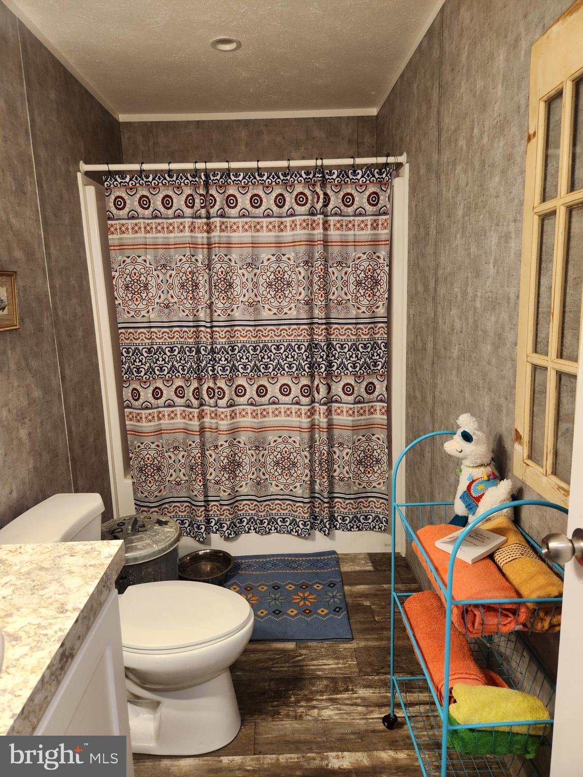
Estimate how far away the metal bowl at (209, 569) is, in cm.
253.8
